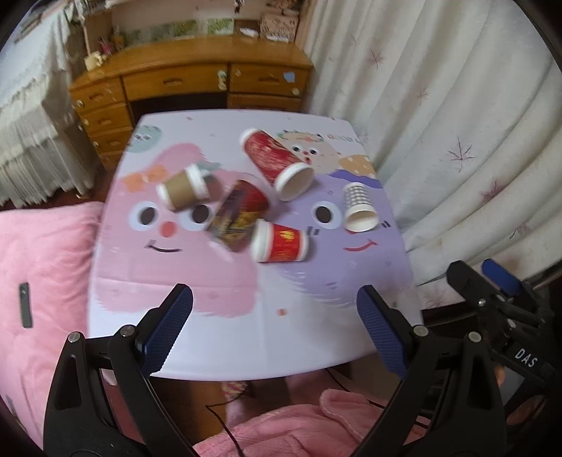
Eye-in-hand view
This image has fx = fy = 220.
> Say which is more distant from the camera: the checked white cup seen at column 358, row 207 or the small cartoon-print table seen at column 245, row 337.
checked white cup
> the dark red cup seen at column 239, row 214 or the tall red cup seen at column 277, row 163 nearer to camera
dark red cup
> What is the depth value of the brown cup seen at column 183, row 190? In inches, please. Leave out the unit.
14.3
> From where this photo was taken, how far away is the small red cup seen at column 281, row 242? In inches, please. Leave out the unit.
13.5
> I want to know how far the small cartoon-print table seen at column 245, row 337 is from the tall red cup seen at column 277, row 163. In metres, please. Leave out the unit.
0.321
